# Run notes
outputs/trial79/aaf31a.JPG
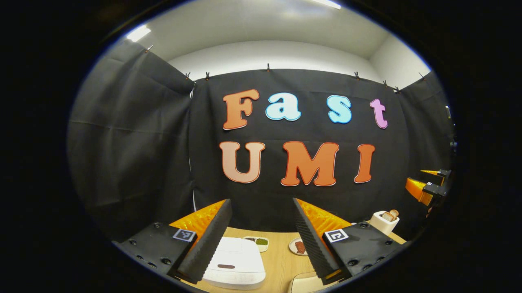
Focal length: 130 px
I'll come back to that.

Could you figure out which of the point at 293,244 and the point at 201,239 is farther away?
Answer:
The point at 293,244.
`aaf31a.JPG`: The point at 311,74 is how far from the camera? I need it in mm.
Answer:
Approximately 836 millimetres.
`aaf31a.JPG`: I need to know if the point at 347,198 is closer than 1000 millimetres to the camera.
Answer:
Yep.
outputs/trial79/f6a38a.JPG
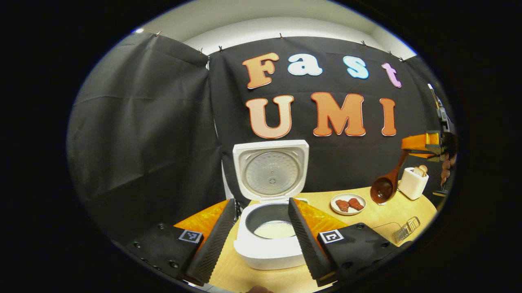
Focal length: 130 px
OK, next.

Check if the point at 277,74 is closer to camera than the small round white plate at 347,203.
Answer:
Nope.
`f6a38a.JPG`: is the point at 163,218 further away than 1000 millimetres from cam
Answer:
Nope.
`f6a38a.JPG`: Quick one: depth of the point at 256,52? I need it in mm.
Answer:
Approximately 806 millimetres.
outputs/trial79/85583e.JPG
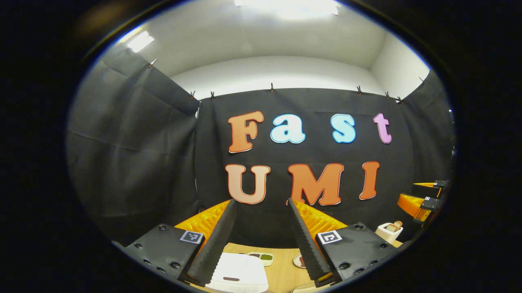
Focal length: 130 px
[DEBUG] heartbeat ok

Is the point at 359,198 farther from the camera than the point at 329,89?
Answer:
Nope.
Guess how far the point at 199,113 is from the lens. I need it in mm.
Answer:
Approximately 1186 millimetres.
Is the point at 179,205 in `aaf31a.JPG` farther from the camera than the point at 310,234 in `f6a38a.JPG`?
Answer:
Yep.
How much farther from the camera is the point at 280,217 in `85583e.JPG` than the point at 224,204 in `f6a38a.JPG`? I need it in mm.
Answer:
601 millimetres.
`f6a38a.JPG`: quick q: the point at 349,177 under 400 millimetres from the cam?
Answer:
Nope.
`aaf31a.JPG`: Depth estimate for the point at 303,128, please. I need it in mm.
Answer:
Approximately 785 millimetres.
